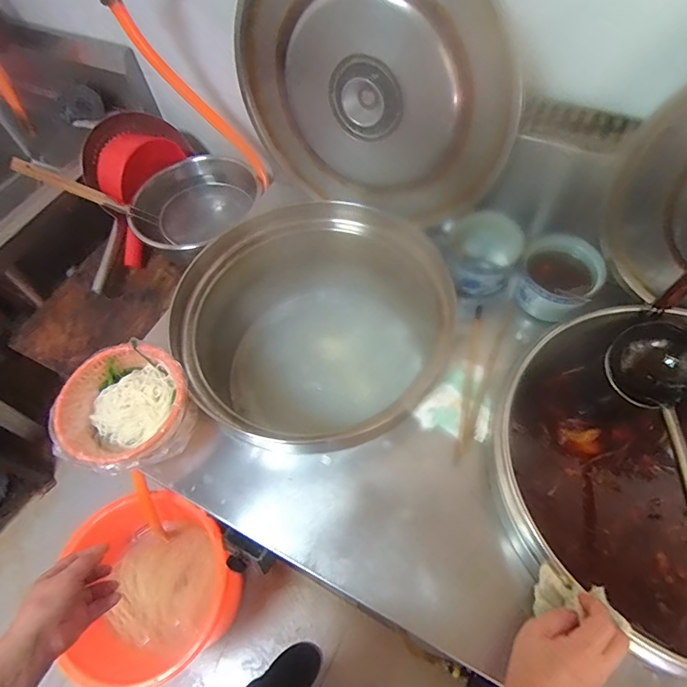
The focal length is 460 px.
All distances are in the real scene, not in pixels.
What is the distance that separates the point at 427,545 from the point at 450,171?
1.851 ft

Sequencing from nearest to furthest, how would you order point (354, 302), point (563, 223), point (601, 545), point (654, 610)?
point (654, 610) < point (601, 545) < point (563, 223) < point (354, 302)

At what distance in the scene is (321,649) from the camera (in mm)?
1247

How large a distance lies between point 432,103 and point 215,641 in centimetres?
142.6

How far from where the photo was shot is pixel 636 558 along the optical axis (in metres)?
0.694

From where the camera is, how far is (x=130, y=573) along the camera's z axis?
1159mm

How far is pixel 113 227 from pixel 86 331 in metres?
0.259

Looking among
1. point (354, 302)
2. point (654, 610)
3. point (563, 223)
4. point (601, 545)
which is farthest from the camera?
point (354, 302)

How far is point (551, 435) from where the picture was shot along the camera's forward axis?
80.7 cm

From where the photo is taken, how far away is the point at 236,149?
1.327 metres

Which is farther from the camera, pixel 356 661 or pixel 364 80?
pixel 356 661

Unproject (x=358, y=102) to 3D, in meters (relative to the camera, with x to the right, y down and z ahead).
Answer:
(0.023, -0.380, 0.723)

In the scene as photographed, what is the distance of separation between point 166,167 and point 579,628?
3.743 feet

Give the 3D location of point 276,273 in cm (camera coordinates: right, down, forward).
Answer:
(-13.6, -14.2, 93.5)

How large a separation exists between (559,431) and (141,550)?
1.114 m

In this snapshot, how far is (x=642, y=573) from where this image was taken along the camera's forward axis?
2.237 feet

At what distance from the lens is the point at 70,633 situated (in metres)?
0.546

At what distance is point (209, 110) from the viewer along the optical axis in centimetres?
116.7

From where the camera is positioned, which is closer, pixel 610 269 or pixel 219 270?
pixel 610 269

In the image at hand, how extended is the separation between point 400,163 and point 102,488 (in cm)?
155.3

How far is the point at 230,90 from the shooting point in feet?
3.974

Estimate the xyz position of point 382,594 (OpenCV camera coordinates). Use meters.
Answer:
(0.050, 0.319, 0.584)

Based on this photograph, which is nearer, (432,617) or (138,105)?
(432,617)
